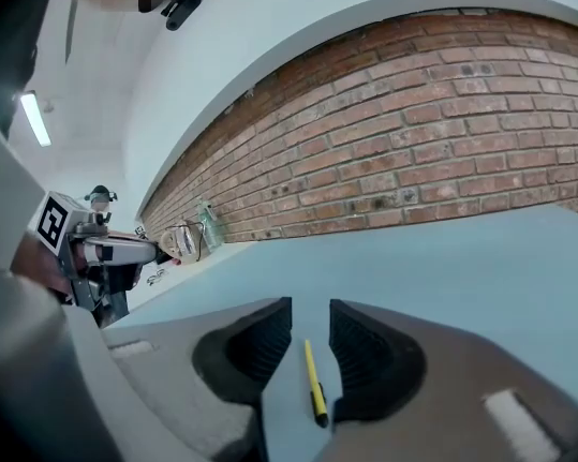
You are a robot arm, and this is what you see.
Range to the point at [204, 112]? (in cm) 59.5 centimetres
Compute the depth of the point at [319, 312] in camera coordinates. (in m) 0.237 metres
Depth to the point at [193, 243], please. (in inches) 29.4 inches
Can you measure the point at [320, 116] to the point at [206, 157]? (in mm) 715 millimetres
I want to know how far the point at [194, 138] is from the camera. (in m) 0.815 metres
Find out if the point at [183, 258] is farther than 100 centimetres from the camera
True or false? false
